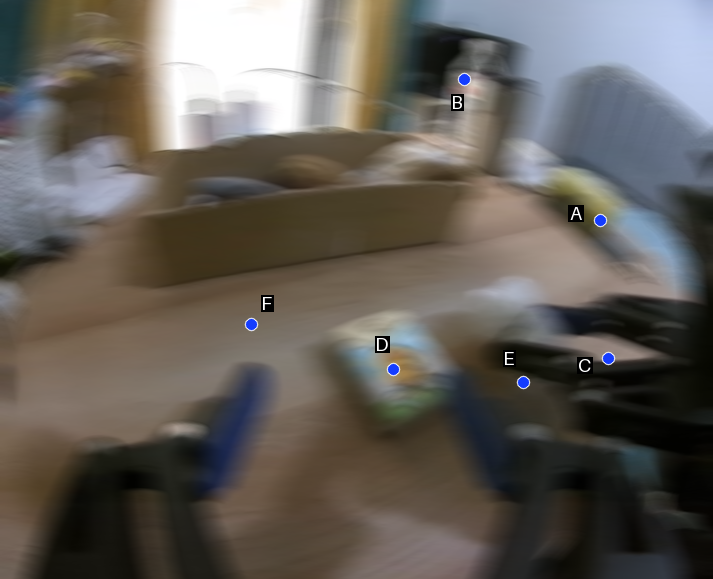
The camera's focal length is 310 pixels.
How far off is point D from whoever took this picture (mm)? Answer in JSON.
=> {"result_mm": 155}
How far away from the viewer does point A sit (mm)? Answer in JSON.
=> {"result_mm": 372}
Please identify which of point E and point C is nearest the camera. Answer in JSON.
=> {"result": "point E"}
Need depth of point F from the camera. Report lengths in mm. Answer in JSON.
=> {"result_mm": 196}
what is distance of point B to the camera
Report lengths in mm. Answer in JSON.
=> {"result_mm": 441}
